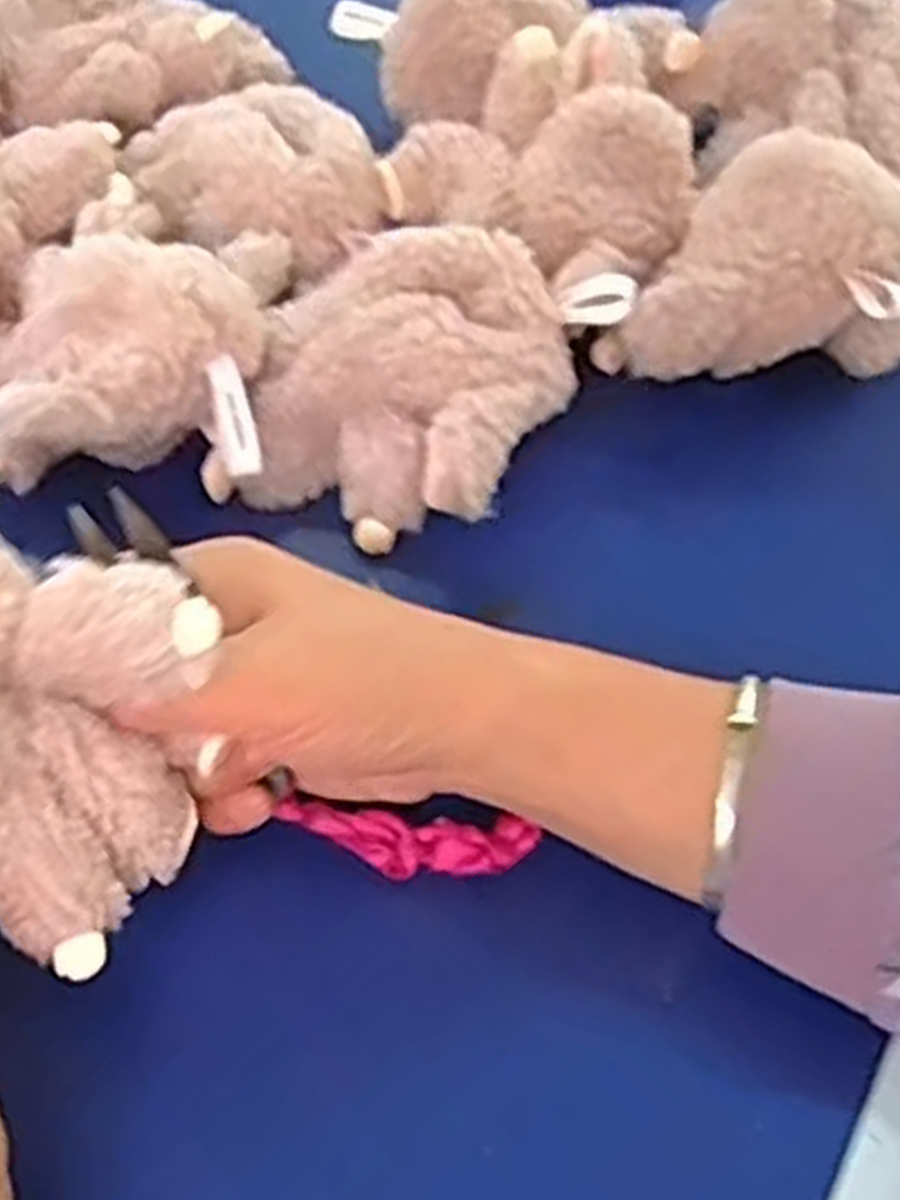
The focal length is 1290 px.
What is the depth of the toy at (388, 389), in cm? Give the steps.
Edges: (252, 389), (576, 389)
Actual size ≈ 11.3 cm
Size in pixels = 576 − 252 = 324 px
Distance = focal length × actual size / size in pixels = 1290 × 11.3 / 324 = 45.0 cm
